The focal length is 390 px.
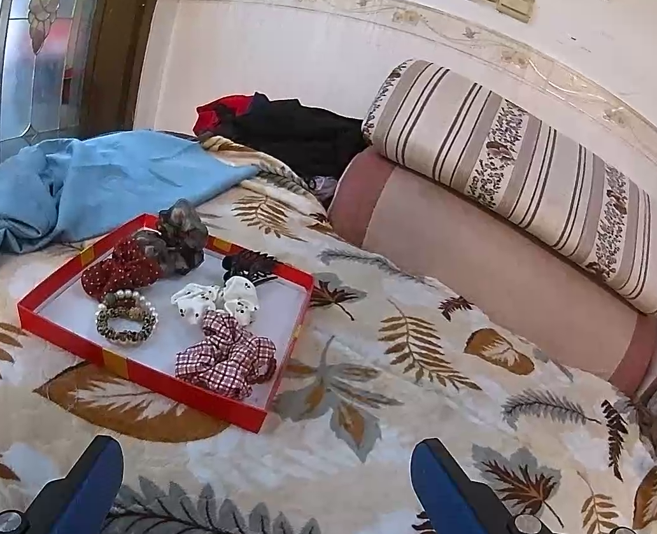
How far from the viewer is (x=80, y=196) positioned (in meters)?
0.49

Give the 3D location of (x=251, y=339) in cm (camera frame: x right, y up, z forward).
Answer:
(-7.1, -6.8, 35.6)

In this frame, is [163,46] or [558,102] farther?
[163,46]

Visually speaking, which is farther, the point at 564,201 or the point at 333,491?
the point at 564,201

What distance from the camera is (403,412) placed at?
40.5 centimetres

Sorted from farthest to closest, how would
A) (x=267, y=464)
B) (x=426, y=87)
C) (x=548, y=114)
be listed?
(x=548, y=114) → (x=426, y=87) → (x=267, y=464)

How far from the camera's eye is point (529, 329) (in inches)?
28.13

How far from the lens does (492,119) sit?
73.5 centimetres

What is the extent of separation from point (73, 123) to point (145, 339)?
1083 millimetres

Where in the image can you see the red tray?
(144, 372)

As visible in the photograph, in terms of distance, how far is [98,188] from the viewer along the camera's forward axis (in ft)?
1.82

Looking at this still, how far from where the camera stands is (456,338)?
58.0 centimetres

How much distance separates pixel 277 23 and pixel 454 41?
0.52 metres

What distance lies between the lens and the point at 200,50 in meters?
1.15

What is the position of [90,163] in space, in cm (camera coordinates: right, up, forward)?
(-42.1, 20.8, 60.5)

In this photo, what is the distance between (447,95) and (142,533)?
0.87 m

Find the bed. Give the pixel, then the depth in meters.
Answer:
(337, 529), 0.252 meters

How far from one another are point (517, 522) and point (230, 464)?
0.827 feet

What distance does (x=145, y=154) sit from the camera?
2.442ft
